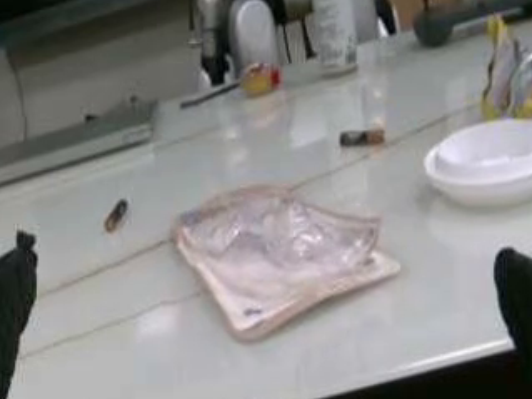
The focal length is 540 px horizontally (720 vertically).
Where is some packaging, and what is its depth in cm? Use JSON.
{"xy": [284, 252], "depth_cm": 35.0}
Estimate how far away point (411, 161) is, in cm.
44.3
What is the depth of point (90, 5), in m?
2.341
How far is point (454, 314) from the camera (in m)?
0.269
